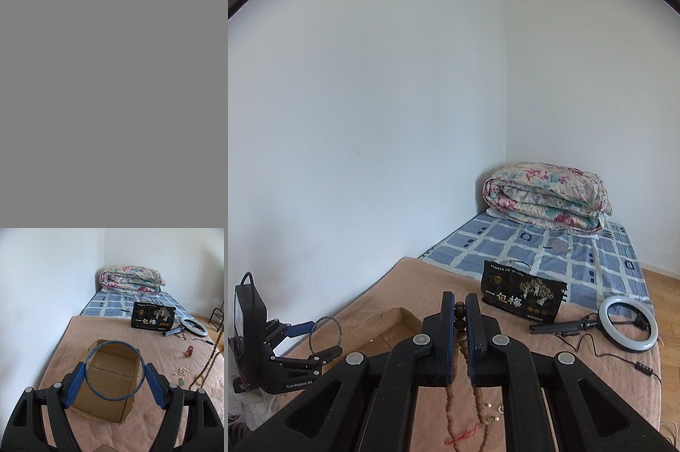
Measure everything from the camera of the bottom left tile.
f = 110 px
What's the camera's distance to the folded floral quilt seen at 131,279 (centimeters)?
That's 99.8 centimeters.
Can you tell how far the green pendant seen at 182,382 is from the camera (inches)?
12.3 inches, roughly.
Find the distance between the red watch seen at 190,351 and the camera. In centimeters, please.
Estimated at 38.4 centimeters.
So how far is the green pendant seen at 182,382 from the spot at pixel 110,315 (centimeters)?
56.5 centimeters or so.
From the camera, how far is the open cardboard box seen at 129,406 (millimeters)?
The depth is 224 millimeters.
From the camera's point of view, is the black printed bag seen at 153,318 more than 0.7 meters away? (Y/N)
N
